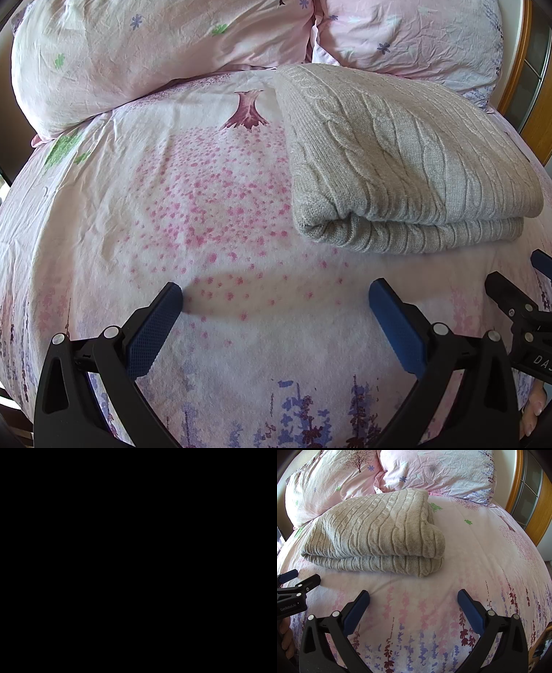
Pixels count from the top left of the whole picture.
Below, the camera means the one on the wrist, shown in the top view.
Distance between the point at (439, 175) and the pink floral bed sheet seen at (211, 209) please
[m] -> 0.138 m
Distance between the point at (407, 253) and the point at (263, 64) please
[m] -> 0.309 m
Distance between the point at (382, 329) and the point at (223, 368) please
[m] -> 0.081 m
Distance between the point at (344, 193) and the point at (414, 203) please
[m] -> 0.043 m
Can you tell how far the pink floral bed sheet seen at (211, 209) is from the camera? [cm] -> 14.0 cm
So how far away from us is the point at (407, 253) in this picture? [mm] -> 120 mm
